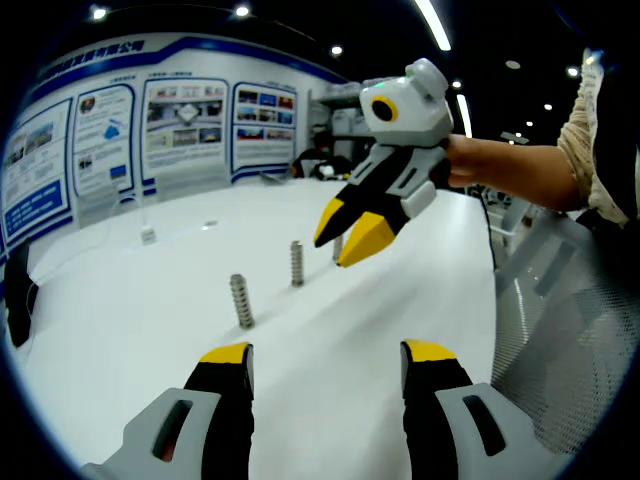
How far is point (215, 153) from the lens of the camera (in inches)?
73.10

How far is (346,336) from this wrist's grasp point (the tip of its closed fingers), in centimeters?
8.2

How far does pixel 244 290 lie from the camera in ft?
0.576

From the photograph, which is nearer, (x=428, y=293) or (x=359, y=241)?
(x=359, y=241)

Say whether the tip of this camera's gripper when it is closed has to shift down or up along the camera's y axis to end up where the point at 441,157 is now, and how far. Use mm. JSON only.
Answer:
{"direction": "up", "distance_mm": 131}

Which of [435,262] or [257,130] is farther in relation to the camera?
[257,130]

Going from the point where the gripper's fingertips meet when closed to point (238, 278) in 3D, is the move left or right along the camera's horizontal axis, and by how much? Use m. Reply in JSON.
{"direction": "left", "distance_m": 0.076}

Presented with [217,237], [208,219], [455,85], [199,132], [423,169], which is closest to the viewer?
[423,169]

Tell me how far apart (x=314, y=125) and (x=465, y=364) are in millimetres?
3185

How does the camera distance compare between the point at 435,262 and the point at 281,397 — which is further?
the point at 435,262

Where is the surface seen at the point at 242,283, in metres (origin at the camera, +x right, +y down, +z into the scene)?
(-0.070, 0.033, 0.173)

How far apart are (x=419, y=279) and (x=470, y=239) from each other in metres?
0.303

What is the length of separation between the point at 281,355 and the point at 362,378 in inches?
2.84

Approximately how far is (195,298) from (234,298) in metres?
0.094

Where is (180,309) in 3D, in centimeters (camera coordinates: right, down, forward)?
(-16.7, 7.6, 20.1)

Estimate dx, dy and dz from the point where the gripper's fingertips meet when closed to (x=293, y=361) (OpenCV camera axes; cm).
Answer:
(-2.9, 4.0, 4.5)

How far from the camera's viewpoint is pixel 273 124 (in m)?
2.245

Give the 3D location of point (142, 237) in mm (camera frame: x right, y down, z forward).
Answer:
(-380, -16, 327)

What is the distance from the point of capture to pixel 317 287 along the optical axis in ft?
0.867

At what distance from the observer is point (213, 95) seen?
1.559 meters

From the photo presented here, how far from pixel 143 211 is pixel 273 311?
820 mm

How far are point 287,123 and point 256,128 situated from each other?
477mm

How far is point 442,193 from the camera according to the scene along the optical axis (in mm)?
1206

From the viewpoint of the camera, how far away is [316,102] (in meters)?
2.590

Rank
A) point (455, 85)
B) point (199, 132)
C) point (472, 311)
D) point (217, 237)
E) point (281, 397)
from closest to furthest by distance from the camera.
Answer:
point (281, 397), point (472, 311), point (217, 237), point (199, 132), point (455, 85)

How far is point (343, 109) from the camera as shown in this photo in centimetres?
277.2

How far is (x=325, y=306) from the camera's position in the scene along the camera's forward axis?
9.11 inches
